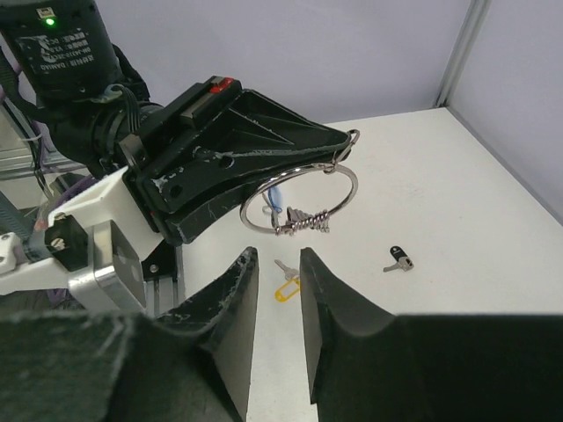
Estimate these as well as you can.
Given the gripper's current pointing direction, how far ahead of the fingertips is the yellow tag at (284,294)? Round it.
7 in
